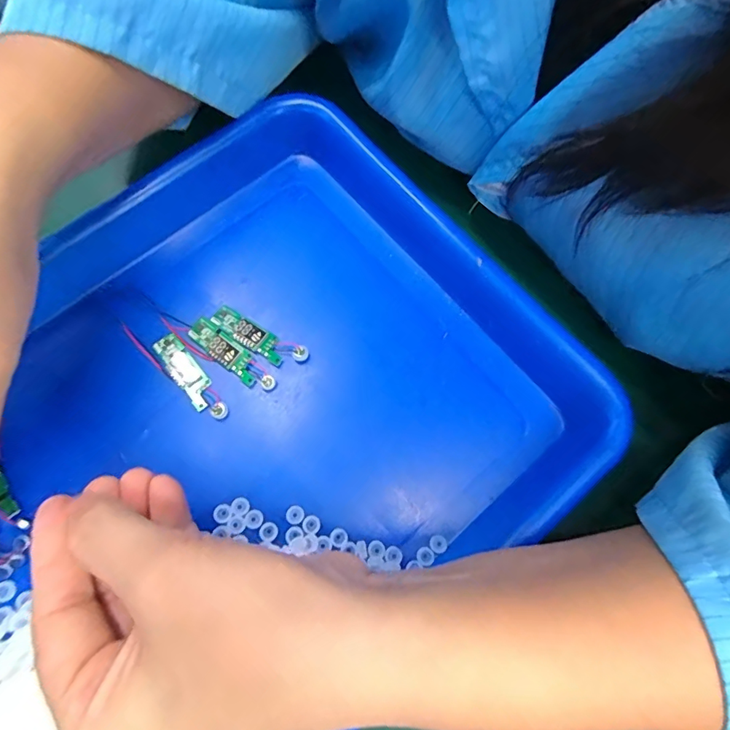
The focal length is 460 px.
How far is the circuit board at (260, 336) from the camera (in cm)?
23.0
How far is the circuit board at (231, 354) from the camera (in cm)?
22.6
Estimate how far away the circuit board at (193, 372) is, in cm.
22.5
